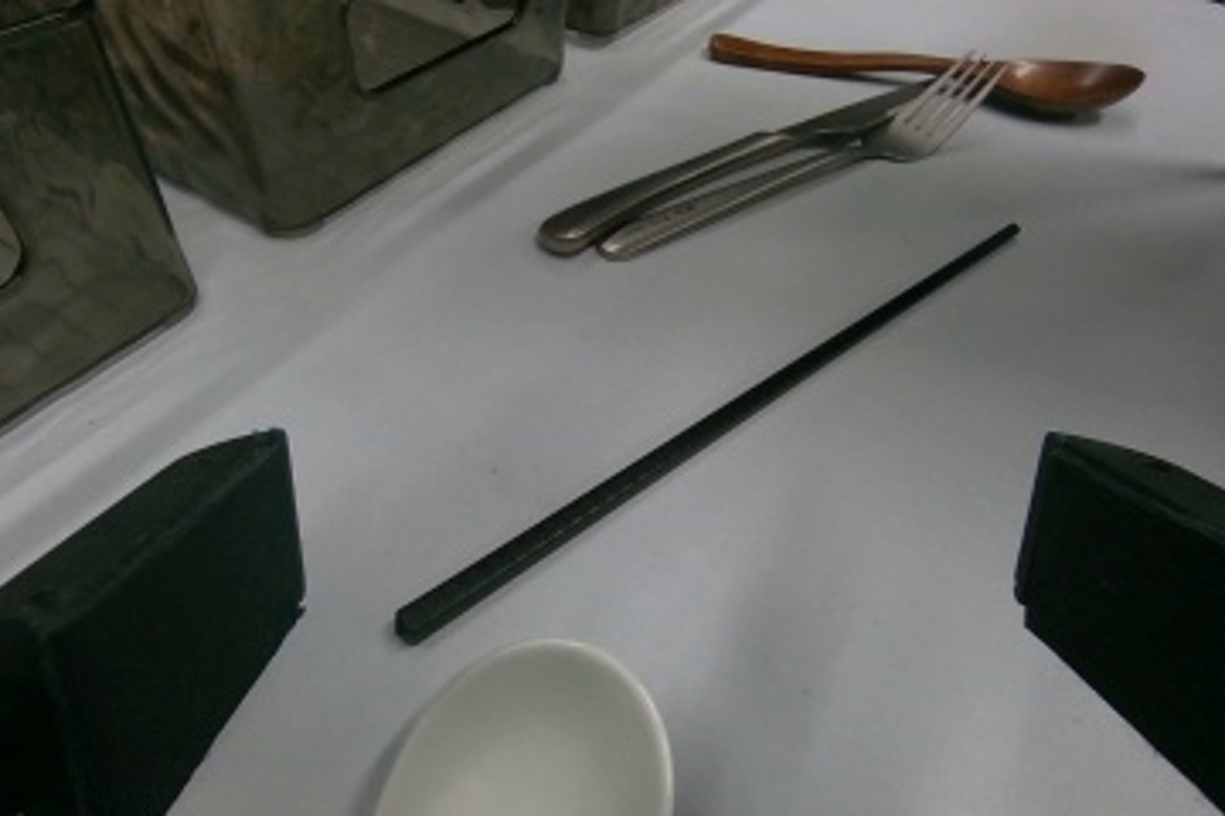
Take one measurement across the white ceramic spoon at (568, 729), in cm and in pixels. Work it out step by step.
Actual span ≈ 4.1 cm
Edges: (413, 729), (661, 729)
Apparent span = 661 - 413 = 248 px
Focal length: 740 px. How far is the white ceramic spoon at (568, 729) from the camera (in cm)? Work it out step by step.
Depth = focal length * actual span / apparent span = 740 * 4.1 / 248 = 12.2 cm
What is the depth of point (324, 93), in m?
0.201
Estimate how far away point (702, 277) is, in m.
0.223
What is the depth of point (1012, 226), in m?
0.254
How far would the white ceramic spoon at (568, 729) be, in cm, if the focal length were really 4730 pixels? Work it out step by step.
Depth = focal length * actual span / apparent span = 4730 * 4.1 / 248 = 78.2 cm
